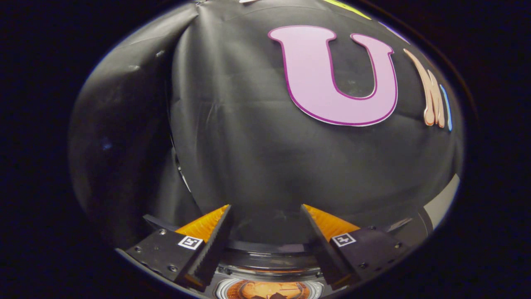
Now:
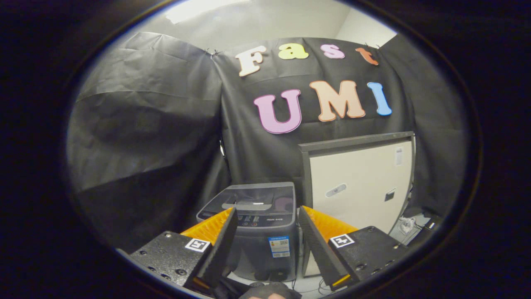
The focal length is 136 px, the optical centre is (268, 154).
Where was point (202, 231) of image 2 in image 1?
on the gripper
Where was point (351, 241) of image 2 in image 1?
on the gripper
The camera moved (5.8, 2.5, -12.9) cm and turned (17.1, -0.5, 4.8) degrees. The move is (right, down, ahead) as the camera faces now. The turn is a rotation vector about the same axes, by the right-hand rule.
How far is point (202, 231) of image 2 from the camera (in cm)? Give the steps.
Same point in image 1: it moves with the camera, so can't triangulate
Depth ≈ 8.3 cm
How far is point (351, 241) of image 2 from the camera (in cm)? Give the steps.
Same point in image 1: it moves with the camera, so can't triangulate
Depth ≈ 5.4 cm
